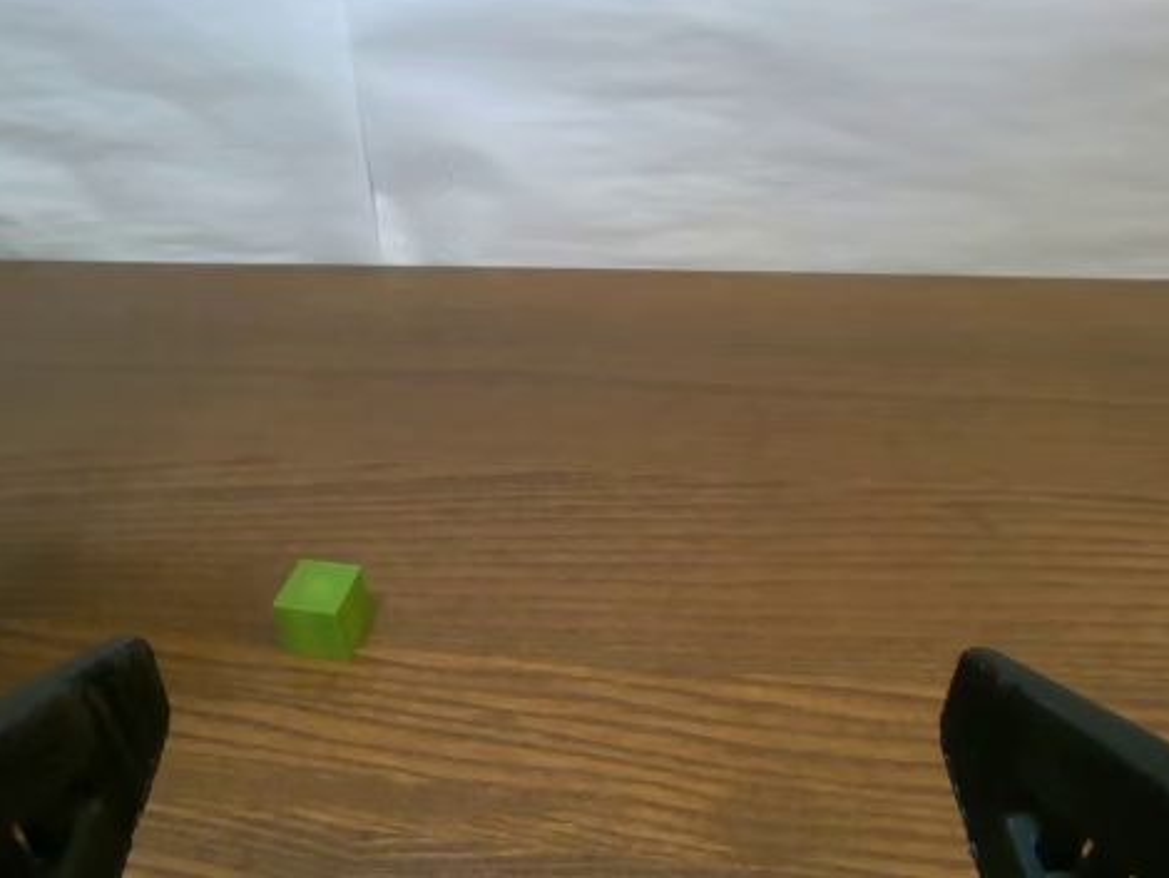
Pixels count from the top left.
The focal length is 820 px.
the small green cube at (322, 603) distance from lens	31 cm
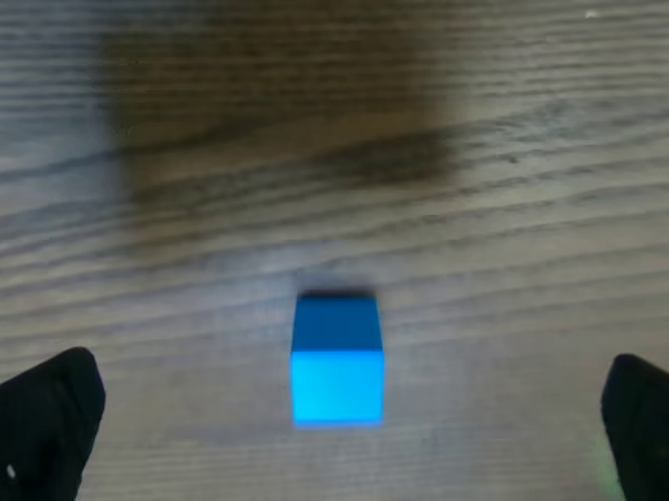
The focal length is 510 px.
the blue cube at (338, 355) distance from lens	14 cm
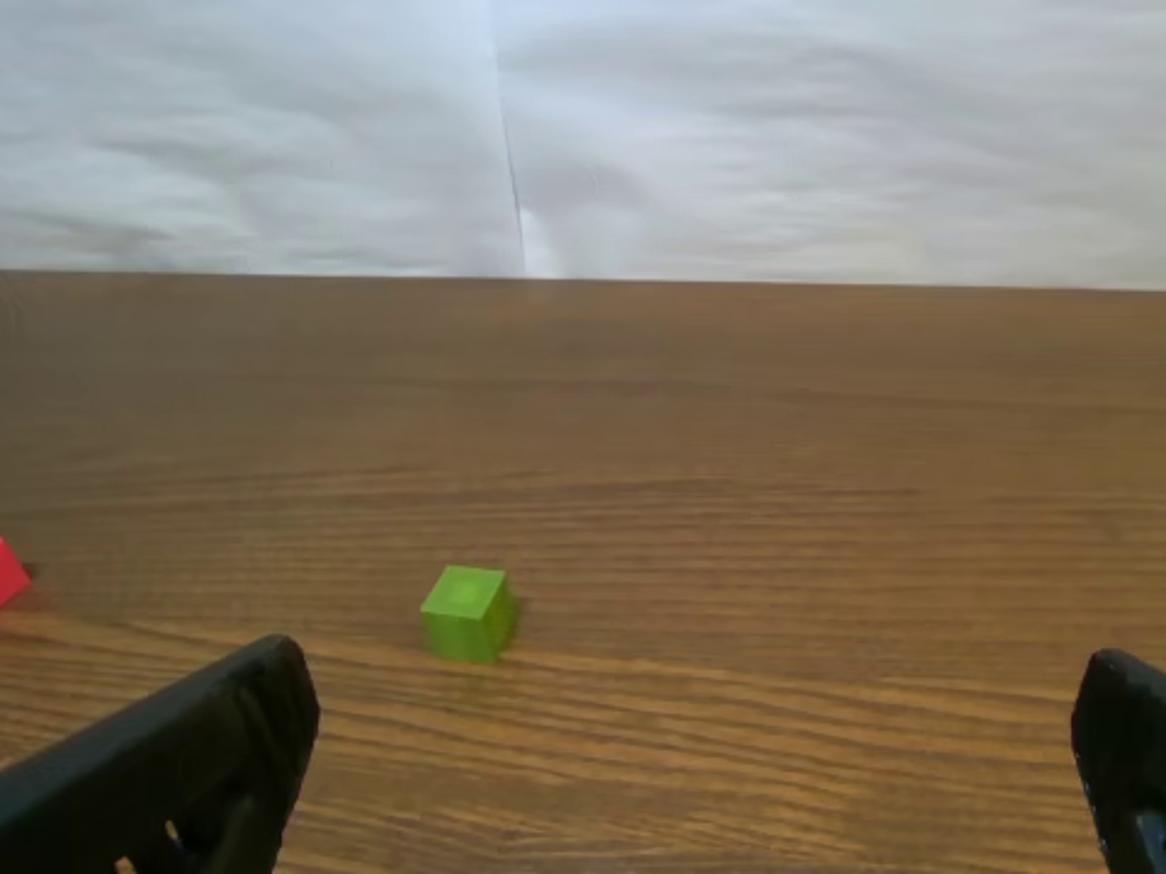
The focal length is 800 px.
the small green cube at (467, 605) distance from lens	32 cm
